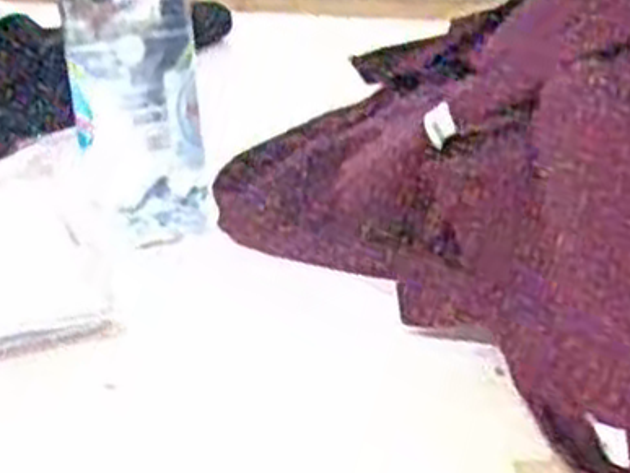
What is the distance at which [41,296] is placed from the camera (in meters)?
0.741

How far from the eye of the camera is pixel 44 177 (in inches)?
35.49

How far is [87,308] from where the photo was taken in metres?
0.728

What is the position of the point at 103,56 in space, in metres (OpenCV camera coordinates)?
(-0.134, -0.115, 0.789)

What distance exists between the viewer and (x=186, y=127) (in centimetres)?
82.3

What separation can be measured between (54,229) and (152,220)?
65 mm

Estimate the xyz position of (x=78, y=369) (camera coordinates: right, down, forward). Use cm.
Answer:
(-12.6, 7.1, 66.7)

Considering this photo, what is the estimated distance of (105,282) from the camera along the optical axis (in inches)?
30.10

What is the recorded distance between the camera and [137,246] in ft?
2.669

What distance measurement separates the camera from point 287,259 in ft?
2.614

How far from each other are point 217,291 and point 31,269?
0.119 metres

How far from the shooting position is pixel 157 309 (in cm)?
73.1

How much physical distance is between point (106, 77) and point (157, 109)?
0.041m

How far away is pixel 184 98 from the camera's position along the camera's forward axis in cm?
81.5

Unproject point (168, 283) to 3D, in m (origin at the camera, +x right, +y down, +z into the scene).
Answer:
(-0.089, 0.029, 0.764)

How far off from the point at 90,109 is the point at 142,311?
6.10 inches
